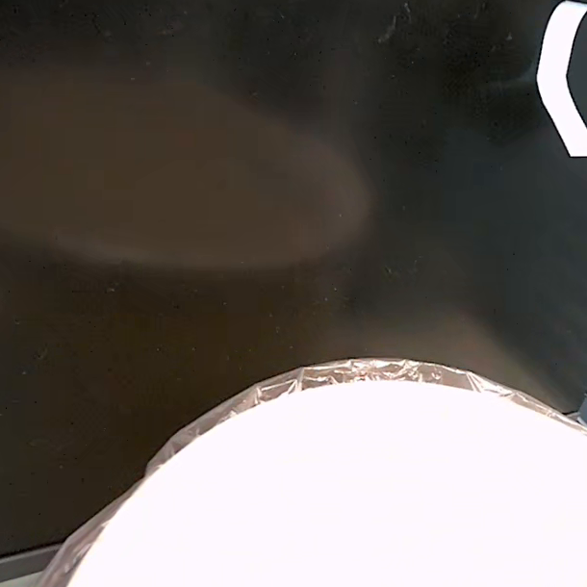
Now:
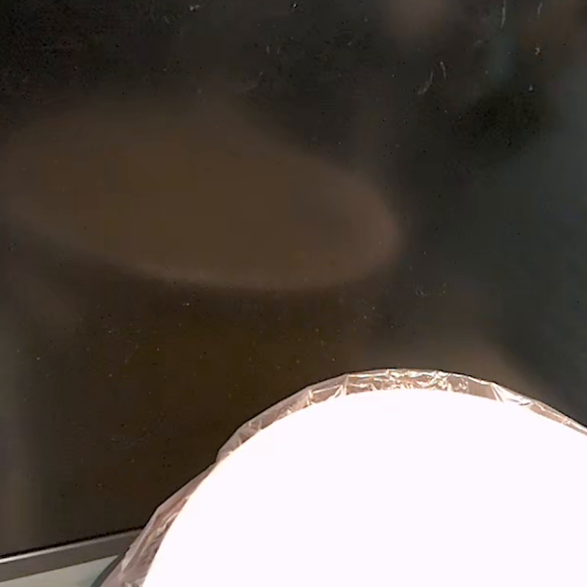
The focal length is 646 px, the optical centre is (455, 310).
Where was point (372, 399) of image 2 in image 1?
[332, 394]
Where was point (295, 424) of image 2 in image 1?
[242, 426]
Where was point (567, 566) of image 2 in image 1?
[552, 567]
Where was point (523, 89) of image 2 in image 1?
[502, 37]
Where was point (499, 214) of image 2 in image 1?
[476, 181]
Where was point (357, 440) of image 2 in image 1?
[313, 442]
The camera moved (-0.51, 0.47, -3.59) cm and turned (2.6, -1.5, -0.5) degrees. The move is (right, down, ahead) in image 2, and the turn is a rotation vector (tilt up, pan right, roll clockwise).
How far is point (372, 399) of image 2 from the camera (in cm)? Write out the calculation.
Same point in image 1: (332, 394)
Lens distortion: small, but non-square pixels can throw off triangulation
Depth by eye ≈ 28.8 cm
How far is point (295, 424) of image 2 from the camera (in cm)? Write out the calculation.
Same point in image 1: (242, 426)
Lens distortion: small, but non-square pixels can throw off triangulation
Depth by eye ≈ 26.3 cm
